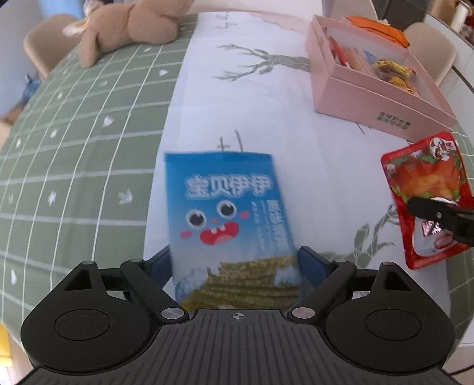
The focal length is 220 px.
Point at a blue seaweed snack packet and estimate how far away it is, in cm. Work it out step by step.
Location: (233, 248)
Edges: (169, 235), (288, 228)
Apparent span = sqrt((288 - 169)^2 + (235 - 228)^2) = 119 px
Real span: about 7.6 cm
Distance = focal length * real span / apparent span = 220 * 7.6 / 119 = 14.1 cm
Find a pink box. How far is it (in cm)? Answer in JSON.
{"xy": [348, 94], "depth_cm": 19.9}
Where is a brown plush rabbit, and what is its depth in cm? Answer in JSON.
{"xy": [111, 27], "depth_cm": 25.9}
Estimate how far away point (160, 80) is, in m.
0.261
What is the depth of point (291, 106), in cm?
23.8
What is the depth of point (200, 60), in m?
0.283
